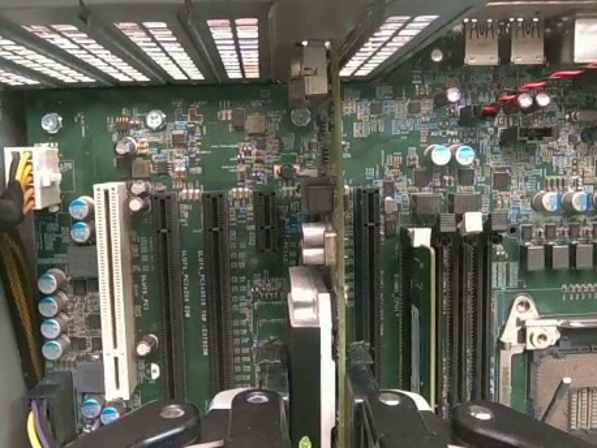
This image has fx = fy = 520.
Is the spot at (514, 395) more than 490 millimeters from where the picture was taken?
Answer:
no
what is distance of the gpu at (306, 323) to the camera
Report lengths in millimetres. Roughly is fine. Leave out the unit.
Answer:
133
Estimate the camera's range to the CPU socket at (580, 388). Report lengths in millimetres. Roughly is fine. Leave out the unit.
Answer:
228
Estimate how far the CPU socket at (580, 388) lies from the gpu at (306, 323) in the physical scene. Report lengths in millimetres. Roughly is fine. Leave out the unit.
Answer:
159
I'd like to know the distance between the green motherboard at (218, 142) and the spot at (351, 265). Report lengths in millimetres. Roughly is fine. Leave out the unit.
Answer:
74
